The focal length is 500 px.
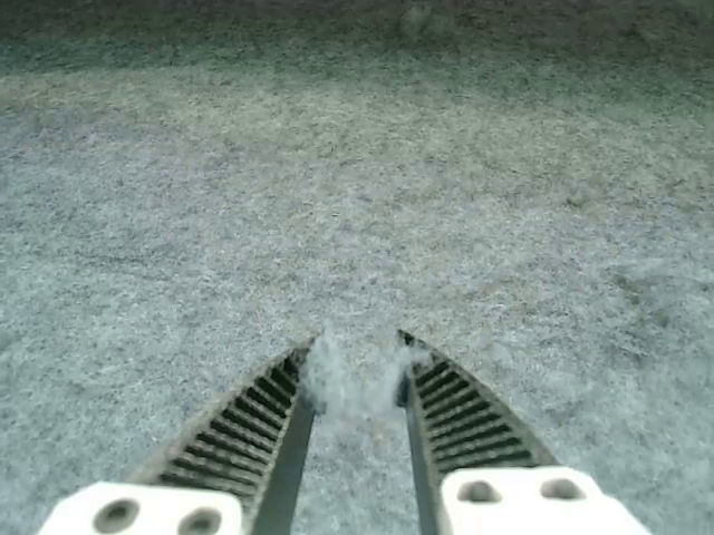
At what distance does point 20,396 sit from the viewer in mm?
198

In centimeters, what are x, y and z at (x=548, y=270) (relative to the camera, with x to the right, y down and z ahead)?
(8.7, 0.3, 23.0)

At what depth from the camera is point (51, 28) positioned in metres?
0.351

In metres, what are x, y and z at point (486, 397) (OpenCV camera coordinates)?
(0.026, 0.026, 0.100)

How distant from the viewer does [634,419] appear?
7.52 inches

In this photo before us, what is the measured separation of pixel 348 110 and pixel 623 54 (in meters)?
0.185

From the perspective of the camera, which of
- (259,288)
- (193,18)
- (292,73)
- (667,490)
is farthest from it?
(193,18)

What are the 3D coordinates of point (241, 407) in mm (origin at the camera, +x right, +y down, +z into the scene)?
(-23, 28, 99)

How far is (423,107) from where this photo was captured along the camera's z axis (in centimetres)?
29.7

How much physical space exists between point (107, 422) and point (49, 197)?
0.431 feet

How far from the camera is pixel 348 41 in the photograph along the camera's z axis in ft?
1.103

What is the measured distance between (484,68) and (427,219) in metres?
0.131

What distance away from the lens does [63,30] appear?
349mm

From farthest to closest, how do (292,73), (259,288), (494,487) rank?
1. (292,73)
2. (259,288)
3. (494,487)

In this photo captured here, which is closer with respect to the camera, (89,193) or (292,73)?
(89,193)

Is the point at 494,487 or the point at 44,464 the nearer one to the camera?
the point at 494,487

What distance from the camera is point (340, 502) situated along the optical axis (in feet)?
0.575

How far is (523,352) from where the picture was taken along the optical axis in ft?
0.678

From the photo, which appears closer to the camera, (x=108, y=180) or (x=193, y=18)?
(x=108, y=180)

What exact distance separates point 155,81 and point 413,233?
0.639ft

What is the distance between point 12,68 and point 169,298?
22.3 cm

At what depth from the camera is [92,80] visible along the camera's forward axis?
31.5 cm

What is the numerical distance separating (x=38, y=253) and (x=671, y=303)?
0.944 ft
